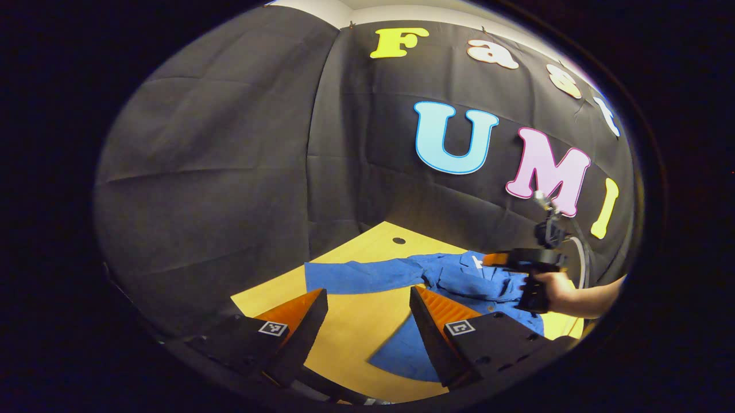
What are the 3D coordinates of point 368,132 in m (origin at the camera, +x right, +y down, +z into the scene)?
(0.003, -0.371, 0.694)

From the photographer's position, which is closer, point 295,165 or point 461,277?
point 461,277

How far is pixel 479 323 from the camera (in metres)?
0.06

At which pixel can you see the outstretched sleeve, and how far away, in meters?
(362, 276), 0.416 meters

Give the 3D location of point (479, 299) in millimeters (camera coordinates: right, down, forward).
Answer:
(284, 255, 349)

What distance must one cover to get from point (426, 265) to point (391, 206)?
0.35 meters

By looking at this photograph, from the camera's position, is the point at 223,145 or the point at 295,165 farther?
the point at 295,165

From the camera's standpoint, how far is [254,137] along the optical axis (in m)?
0.49

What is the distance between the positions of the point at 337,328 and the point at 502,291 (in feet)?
1.48

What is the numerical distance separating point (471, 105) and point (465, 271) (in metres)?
0.62

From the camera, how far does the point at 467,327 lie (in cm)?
6.1

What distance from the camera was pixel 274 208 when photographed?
0.66m

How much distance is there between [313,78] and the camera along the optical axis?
0.56 meters

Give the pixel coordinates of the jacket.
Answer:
[459, 278]

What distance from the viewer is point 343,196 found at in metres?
0.86

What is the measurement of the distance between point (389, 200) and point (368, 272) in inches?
16.25

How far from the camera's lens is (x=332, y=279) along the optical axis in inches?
15.48

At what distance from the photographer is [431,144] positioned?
586 millimetres
